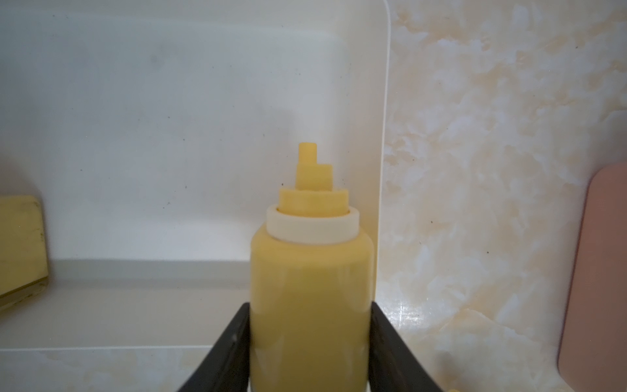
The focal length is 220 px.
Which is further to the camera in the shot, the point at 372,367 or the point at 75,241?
the point at 75,241

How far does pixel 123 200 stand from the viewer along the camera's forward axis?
17.0 cm

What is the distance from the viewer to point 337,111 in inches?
7.00

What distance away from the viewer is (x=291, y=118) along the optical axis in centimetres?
17.5

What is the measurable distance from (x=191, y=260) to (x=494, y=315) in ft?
0.87

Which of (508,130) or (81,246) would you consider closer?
(81,246)

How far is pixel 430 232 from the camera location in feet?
0.62

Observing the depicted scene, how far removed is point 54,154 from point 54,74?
0.06 m

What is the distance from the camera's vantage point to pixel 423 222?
188 mm

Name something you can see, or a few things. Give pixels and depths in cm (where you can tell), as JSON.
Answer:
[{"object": "smooth yellow bottle-shaped sharpener", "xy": [310, 265]}, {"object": "white tray", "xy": [169, 101], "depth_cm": 16.9}]

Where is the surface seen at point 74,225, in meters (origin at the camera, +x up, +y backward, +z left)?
(-0.025, -0.168, 0.181)

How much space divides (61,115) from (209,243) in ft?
0.47

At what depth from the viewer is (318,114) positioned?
0.18 metres

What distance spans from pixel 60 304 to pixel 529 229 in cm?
39.2

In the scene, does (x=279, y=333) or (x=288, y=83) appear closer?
(x=279, y=333)

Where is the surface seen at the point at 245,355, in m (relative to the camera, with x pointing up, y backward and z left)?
(-0.058, -0.083, 0.025)

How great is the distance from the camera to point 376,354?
79mm

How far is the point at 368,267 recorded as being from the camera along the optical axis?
80 millimetres
